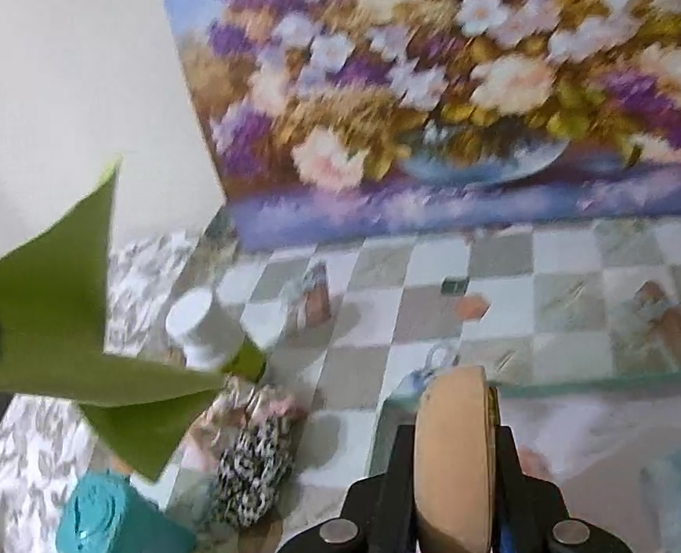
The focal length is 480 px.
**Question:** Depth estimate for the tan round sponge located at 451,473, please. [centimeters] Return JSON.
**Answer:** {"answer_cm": 8.1}

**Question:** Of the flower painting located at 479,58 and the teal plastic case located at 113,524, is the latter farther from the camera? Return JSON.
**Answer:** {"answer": false}

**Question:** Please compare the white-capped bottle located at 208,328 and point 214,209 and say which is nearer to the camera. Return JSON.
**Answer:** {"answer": "white-capped bottle located at 208,328"}

